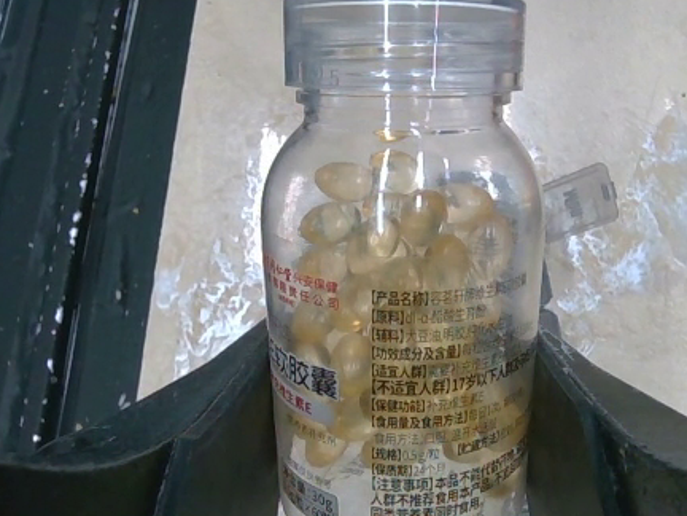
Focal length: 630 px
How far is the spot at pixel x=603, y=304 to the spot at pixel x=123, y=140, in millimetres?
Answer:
Straight line: 263 mm.
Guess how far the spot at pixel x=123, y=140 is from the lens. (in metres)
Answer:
0.344 m or so.
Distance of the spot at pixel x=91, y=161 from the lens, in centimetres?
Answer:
Roughly 33.8 cm.
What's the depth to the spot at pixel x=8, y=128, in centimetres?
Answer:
That's 34.2 cm.
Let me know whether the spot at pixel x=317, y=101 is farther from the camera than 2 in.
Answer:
Yes.
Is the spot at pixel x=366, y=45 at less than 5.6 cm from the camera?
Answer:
No.
